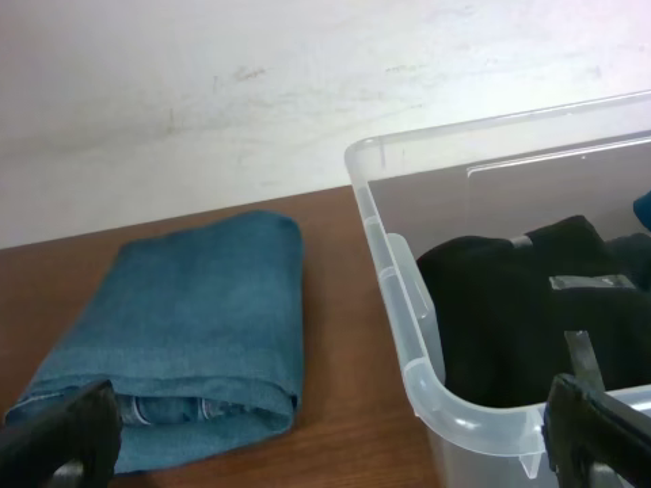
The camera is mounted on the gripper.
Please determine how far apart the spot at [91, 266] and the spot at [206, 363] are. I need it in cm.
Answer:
I'd say 34.0 centimetres.
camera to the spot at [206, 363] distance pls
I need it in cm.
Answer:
About 29.1 centimetres.
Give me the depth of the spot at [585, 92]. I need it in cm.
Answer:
58.6 centimetres from the camera.
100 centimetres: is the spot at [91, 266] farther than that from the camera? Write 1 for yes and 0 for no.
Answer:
0
